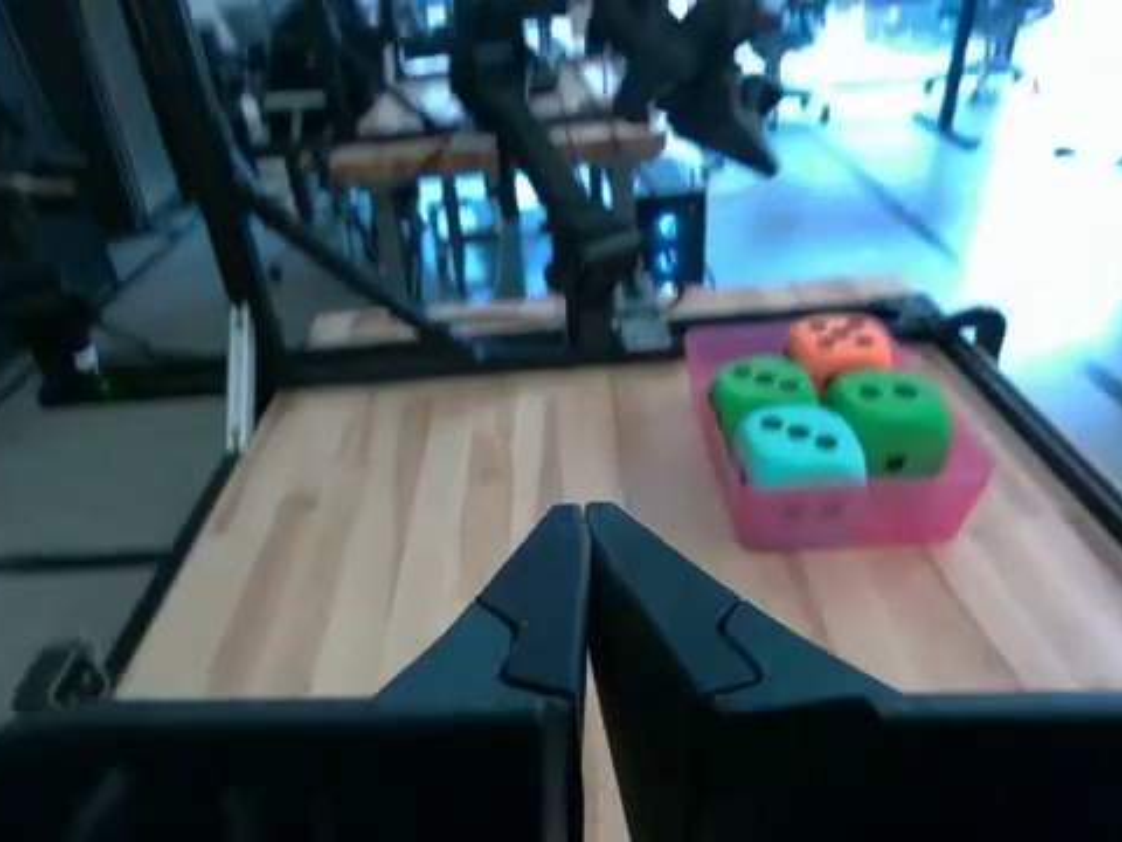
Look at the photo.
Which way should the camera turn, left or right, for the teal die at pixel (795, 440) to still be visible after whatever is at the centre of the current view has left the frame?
right
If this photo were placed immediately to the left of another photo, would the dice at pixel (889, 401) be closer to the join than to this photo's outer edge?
yes
